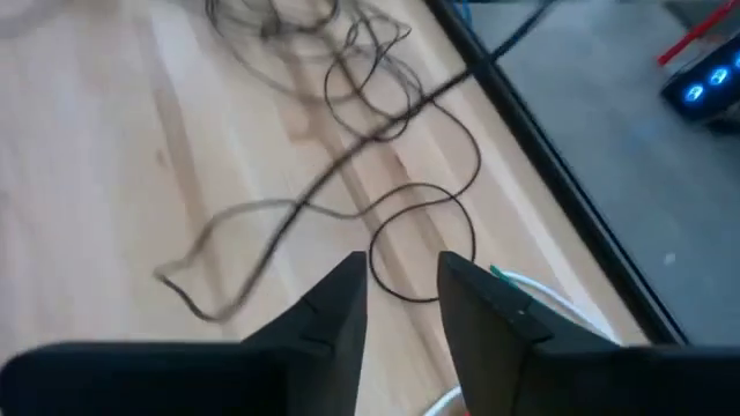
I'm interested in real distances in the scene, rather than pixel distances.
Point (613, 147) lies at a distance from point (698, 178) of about 21.5 inches.
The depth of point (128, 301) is 8.5 inches.
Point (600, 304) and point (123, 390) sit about 14.5 inches from each other.
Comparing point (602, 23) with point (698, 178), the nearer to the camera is point (698, 178).
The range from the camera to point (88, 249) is 8.8 inches.
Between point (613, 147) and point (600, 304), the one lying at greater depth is point (613, 147).
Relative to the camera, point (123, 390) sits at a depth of 1.3 inches.
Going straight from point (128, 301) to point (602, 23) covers 115.0 inches.
